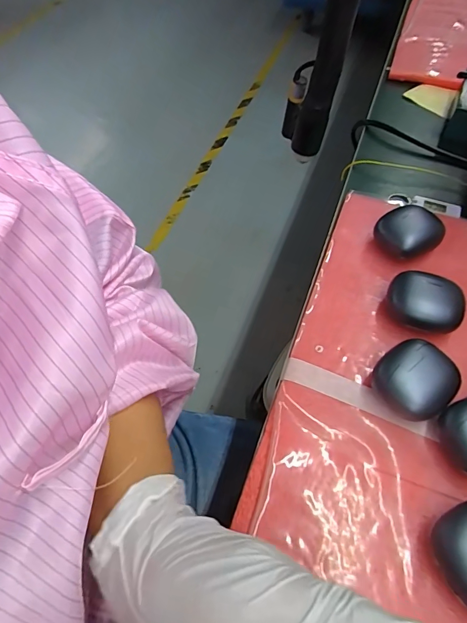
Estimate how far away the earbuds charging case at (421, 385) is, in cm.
28.1
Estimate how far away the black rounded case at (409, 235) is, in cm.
36.0
